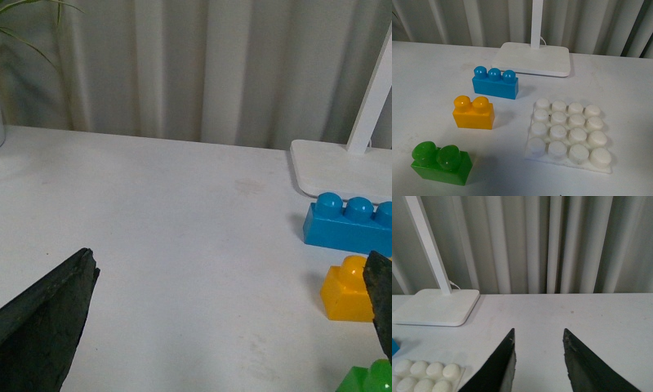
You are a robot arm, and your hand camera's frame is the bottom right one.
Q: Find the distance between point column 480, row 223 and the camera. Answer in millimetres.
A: 471 millimetres
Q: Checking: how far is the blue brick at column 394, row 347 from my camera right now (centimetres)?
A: 34.9 centimetres
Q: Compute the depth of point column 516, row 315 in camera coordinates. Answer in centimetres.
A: 44.6 centimetres
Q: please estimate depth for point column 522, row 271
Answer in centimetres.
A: 54.7 centimetres
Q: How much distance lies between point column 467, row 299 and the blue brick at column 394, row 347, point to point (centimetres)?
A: 20.9 centimetres
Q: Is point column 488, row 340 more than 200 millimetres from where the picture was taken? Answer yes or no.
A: yes
